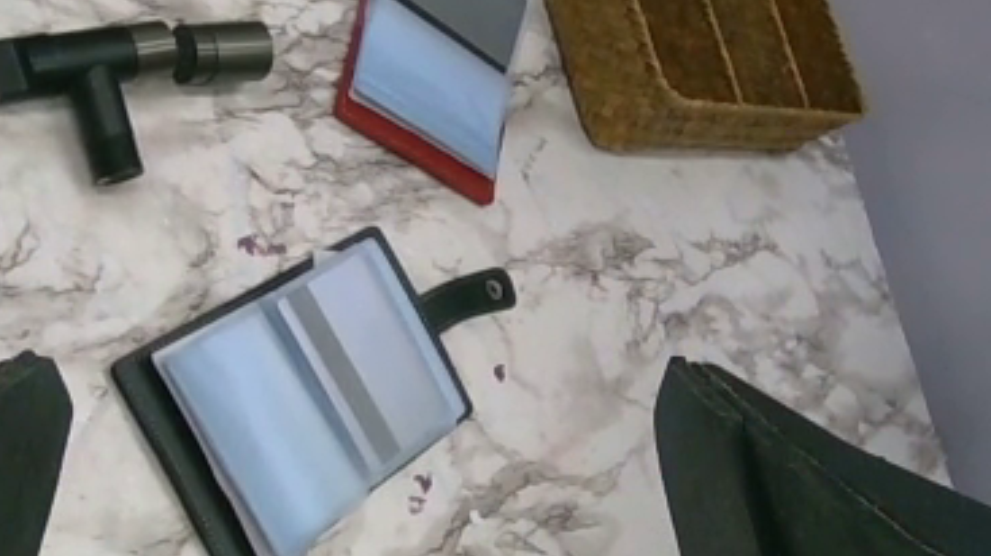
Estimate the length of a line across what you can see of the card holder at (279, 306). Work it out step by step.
True size ≈ 9.8 cm
Opposite edges: (281, 277), (390, 473)
Size in the image = √((390 - 281)² + (473 - 277)²) = 224 px
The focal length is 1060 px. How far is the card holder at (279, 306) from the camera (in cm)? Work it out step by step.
Distance = focal length × true size / size in the image = 1060 × 9.8 / 224 = 46.4 cm
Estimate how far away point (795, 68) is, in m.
0.714
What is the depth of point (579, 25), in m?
0.638
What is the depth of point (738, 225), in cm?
72.8
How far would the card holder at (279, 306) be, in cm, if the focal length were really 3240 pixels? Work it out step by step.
Distance = focal length × true size / size in the image = 3240 × 9.8 / 224 = 141.8 cm
